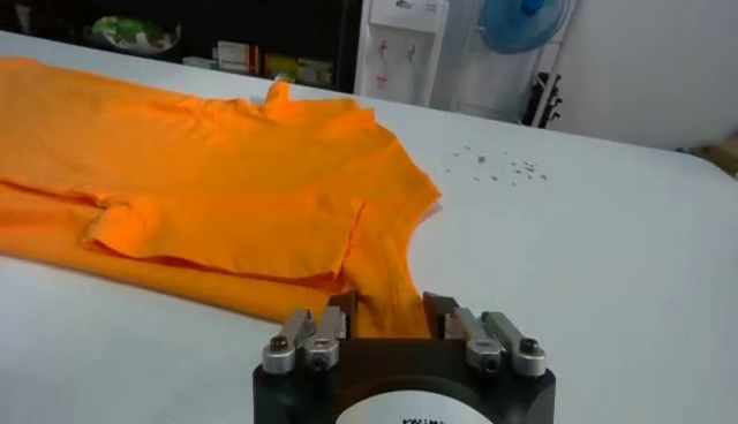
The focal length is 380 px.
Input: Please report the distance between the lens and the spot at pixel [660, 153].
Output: 49.4 cm
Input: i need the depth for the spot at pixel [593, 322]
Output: 23.5 cm
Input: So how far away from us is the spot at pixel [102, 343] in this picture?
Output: 18.0 cm
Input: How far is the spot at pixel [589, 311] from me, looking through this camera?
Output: 24.2 cm
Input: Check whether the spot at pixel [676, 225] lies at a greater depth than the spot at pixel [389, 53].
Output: no
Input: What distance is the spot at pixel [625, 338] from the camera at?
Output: 22.8 cm
